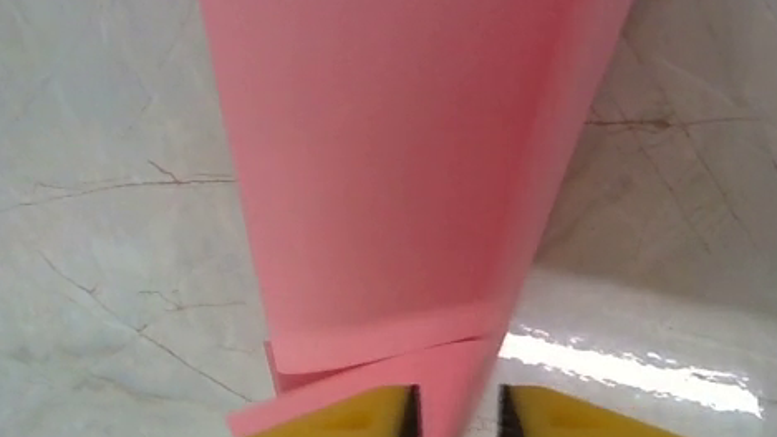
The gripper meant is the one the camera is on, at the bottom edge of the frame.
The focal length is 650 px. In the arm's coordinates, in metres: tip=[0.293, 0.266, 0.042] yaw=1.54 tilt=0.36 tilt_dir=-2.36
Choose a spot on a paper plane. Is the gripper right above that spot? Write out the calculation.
Paper plane: at (406, 70)
Where the gripper would land: (502, 324)
Gap right in the picture ≈ -0.016 m
Gap up in the picture ≈ 0.048 m
Picture right, in the arm's axes = (cos(yaw), sin(yaw)) = (cos(1.54), sin(1.54)) = (0.031, 1.000)
Picture up, in the arm's axes = (-sin(yaw), cos(yaw)) = (-1.000, 0.031)
Move = gap right × picture right + gap up × picture up = -0.016 × (0.031, 1.000) + 0.048 × (-1.000, 0.031) = (-0.048, -0.015) m
New position = tip + move = (0.293, 0.266) + (-0.048, -0.015) = (0.245, 0.251) m
Length of the move = √((-0.048)² + (-0.015)²) = 0.050 m
Lined up (within 0.02 m)? 0.050 ≥ 0.02, so no
